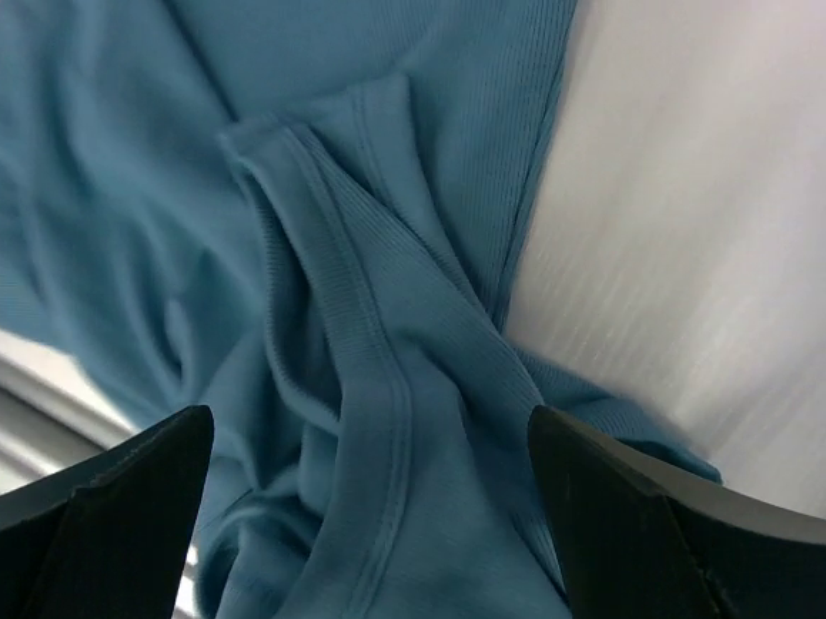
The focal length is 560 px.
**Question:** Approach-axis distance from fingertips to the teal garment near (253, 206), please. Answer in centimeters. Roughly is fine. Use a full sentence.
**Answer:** Along where the gripper points, the separation between its tips and the teal garment near (253, 206) is 7 centimeters.

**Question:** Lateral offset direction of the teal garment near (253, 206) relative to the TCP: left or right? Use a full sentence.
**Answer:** To reach the teal garment near (253, 206), the hand has to go left.

